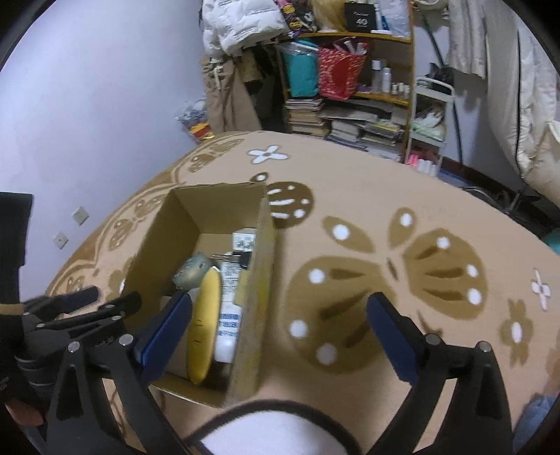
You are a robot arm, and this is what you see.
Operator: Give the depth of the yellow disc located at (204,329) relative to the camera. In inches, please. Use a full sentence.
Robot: Relative to the camera, the yellow disc located at (204,329) sits at a depth of 8.3 inches.
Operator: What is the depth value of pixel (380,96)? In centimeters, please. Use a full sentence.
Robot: Pixel (380,96) appears at a camera distance of 80.1 centimeters.
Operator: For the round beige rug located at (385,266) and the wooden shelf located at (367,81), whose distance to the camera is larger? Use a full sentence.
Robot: Checking the round beige rug located at (385,266) against the wooden shelf located at (367,81), the farther from the camera turns out to be the wooden shelf.
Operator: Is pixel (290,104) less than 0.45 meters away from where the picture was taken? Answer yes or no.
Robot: no
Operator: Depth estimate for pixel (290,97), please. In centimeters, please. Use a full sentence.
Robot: Pixel (290,97) lies at roughly 101.9 centimeters from the camera.
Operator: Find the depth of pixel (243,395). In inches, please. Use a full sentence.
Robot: The distance between the lens and pixel (243,395) is 6.4 inches.
